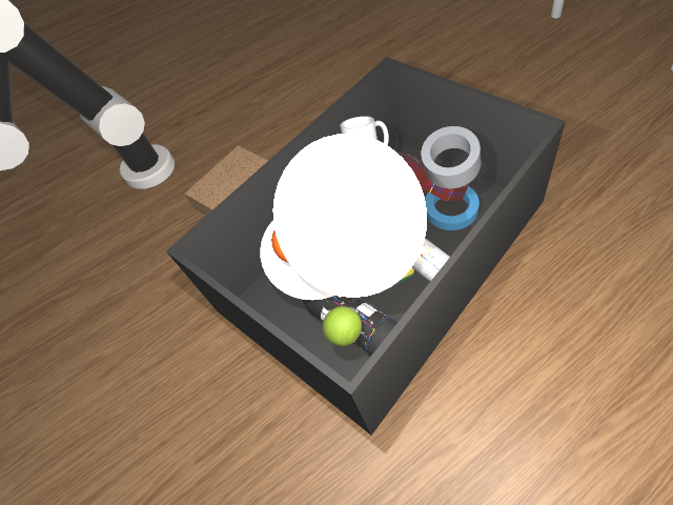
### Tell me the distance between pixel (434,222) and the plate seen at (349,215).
Roughly 11.0 inches.

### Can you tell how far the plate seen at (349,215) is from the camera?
The depth is 30.4 inches.

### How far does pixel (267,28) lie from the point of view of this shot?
Roughly 61.3 inches.

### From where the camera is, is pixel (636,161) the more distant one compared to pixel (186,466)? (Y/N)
Y

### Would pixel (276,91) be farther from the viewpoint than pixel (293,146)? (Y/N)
Y

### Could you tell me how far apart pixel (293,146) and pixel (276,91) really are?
It's about 21.4 inches.

